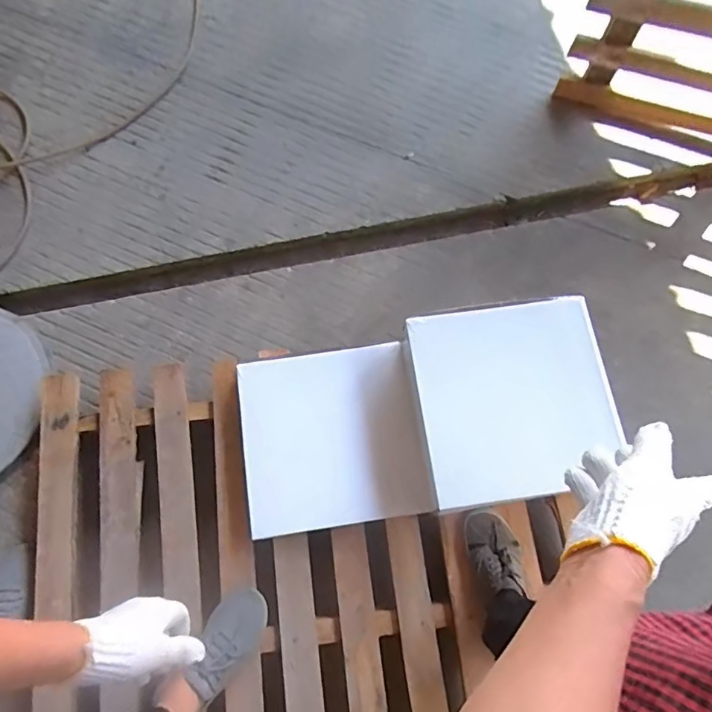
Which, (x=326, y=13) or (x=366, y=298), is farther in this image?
(x=326, y=13)

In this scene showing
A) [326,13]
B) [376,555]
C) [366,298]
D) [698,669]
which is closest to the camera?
[698,669]

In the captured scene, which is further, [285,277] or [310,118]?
[310,118]

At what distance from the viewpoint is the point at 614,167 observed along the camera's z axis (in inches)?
50.28

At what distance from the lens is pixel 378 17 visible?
4.654 ft

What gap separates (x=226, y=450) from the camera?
95.7 cm

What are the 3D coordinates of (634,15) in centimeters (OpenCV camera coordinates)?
(61.6, -75.2, 111.1)

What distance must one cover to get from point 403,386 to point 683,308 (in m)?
0.738

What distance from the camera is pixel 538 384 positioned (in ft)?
2.817

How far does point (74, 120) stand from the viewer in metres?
1.280

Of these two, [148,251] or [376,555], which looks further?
[148,251]

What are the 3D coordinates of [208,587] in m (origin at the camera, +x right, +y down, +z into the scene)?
(-0.260, 0.406, 0.885)

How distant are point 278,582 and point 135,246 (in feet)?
2.638

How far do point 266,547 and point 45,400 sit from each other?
514mm

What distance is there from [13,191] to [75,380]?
1.893 feet

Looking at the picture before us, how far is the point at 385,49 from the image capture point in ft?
4.458

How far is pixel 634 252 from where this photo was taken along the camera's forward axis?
1191 millimetres

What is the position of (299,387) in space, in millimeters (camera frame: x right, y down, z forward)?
(-105, 59, 942)

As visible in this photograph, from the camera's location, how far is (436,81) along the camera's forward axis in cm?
134.5

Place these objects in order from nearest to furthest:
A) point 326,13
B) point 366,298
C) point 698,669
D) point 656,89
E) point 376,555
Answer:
1. point 698,669
2. point 376,555
3. point 366,298
4. point 656,89
5. point 326,13

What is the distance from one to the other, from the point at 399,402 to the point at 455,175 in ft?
2.159

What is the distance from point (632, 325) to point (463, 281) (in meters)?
0.391

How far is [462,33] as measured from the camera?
1.440m
